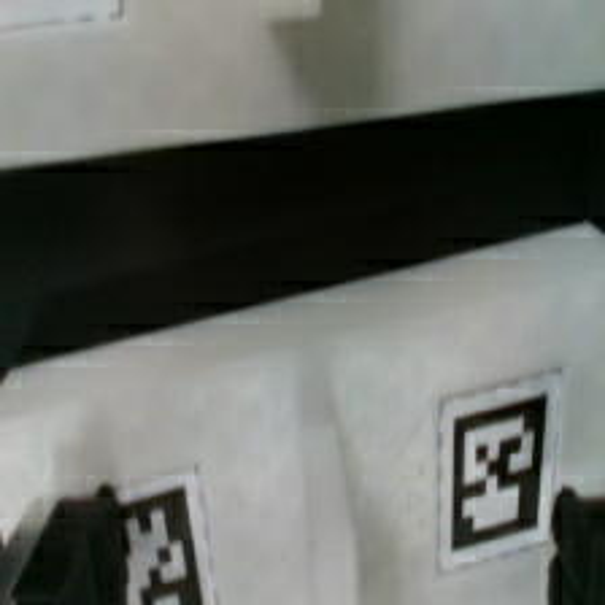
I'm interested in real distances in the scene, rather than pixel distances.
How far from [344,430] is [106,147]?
5.1 centimetres

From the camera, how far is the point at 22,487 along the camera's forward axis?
8.0 cm

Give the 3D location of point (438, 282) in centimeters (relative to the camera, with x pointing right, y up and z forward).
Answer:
(2.5, 0.2, 8.2)

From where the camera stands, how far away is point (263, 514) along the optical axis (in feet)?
0.281

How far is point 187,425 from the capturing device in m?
0.081

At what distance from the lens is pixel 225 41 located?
0.069 m

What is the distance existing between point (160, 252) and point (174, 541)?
3.3 centimetres

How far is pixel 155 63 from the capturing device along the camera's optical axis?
0.068m

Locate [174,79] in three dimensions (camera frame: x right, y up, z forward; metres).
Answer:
(-0.021, 0.020, 0.069)

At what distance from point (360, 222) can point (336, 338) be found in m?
0.018

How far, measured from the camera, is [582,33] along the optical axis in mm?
74

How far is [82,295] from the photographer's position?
86 millimetres

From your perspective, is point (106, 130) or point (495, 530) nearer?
point (106, 130)

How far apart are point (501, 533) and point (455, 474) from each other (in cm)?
1.5

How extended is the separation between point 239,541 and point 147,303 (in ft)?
0.109

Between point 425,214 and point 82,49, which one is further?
point 425,214

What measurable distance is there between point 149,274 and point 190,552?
33 millimetres

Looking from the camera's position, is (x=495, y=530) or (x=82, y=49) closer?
(x=82, y=49)

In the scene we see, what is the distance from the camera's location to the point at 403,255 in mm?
91

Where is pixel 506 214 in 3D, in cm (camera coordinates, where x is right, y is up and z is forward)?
(4.3, 1.0, 9.1)

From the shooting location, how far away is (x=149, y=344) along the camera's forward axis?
0.083 metres
